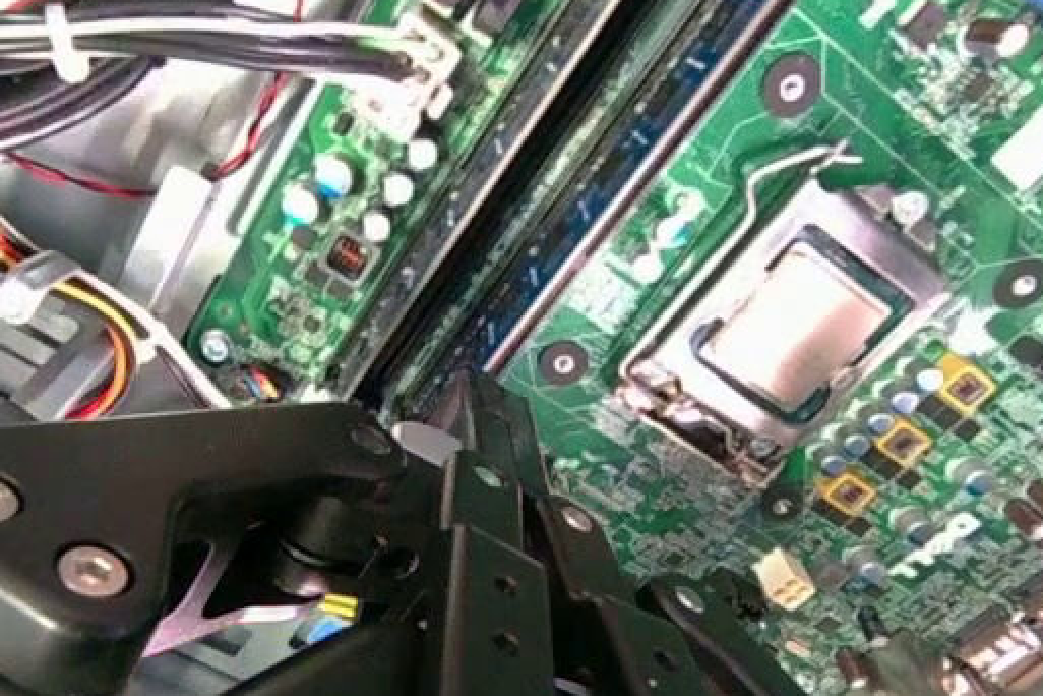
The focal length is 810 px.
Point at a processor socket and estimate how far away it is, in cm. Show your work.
Pixel: (795, 314)
Endpoints: (674, 436), (886, 220)
Size in the image = sqrt((886 - 674)^2 + (436 - 220)^2) = 303 px
True size: about 6.7 cm
Distance from the camera = focal length * true size / size in the image = 810 * 6.7 / 303 = 17.9 cm
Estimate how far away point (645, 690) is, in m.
0.09
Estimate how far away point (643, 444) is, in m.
0.21
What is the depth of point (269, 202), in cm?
18.0
